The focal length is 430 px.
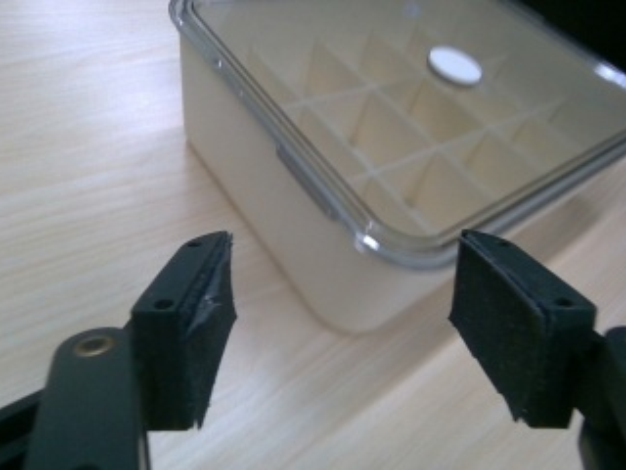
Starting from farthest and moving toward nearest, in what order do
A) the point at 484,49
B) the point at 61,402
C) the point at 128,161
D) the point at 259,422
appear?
the point at 484,49
the point at 128,161
the point at 259,422
the point at 61,402

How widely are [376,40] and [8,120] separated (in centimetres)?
26.6

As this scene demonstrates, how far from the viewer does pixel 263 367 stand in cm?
20.2

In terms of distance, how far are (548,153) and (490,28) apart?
0.14m

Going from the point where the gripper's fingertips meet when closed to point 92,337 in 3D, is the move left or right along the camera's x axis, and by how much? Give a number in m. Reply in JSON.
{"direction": "left", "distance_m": 0.043}

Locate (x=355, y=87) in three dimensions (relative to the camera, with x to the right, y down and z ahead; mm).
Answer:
(29, -102, 293)

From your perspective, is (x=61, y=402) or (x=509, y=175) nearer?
(x=61, y=402)

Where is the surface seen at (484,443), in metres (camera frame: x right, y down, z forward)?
(0.084, 0.102, 0.208)

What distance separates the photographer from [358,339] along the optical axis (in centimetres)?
22.4

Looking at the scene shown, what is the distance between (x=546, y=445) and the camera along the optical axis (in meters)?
0.22

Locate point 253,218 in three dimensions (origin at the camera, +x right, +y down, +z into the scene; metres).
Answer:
(-0.034, -0.009, 0.237)

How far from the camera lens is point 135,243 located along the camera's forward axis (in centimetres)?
22.5

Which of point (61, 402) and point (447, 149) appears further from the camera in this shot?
point (447, 149)

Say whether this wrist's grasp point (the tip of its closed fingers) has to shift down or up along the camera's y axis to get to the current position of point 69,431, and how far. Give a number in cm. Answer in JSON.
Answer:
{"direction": "down", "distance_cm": 1.7}

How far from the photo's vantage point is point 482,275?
9.0 cm

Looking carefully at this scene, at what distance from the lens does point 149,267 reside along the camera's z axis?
218mm

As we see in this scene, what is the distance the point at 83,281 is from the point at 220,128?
0.344 feet

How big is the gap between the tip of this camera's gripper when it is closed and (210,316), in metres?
0.04

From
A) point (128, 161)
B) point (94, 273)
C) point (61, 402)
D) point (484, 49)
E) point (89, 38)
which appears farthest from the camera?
point (484, 49)

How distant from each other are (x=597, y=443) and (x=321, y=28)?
304 millimetres

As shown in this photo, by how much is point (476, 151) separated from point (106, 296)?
248 millimetres

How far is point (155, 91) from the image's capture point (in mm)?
304

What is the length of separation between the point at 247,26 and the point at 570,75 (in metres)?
0.26

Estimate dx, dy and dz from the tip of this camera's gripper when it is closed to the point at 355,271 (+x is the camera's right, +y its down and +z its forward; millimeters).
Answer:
(11, 8, 67)

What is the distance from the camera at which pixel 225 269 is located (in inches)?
3.63

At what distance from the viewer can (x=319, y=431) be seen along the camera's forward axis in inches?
7.53

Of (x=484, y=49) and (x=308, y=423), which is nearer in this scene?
(x=308, y=423)
